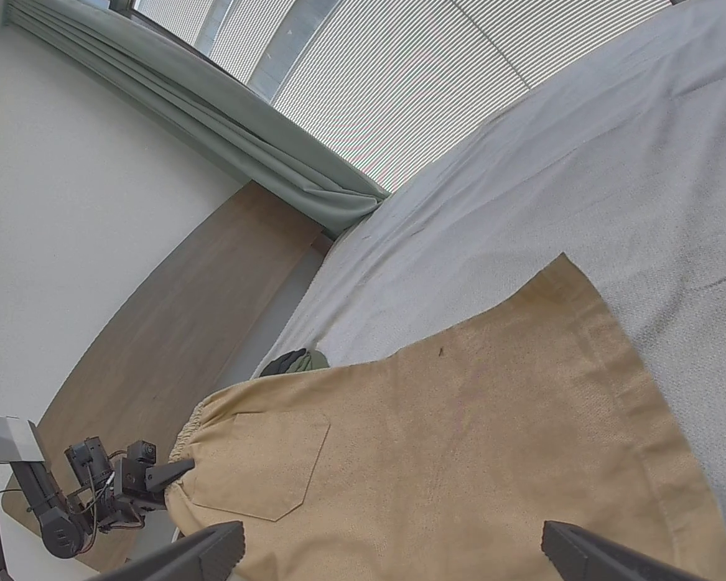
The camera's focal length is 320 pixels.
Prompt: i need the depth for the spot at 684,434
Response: Its depth is about 0.10 meters.

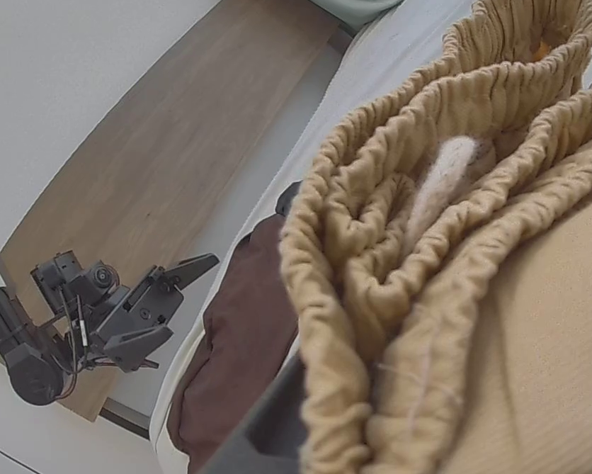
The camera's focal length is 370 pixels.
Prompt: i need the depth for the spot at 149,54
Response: Its depth is about 1.02 meters.

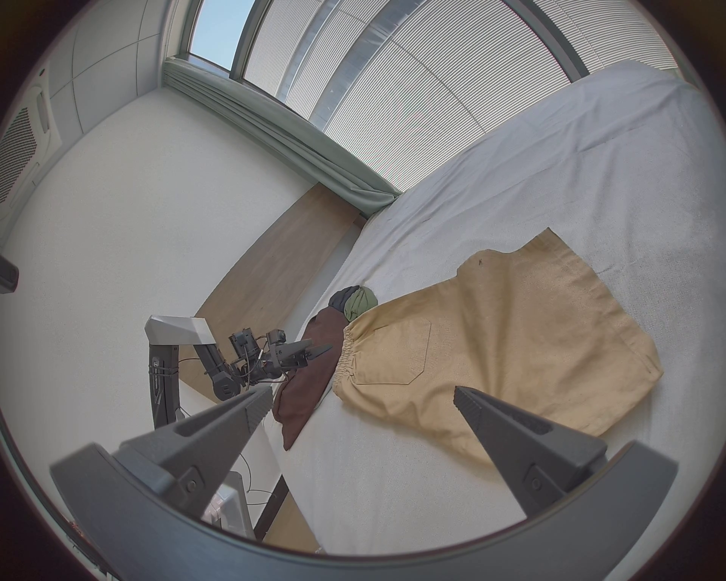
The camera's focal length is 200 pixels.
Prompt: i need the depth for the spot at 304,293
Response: Its depth is about 1.07 meters.

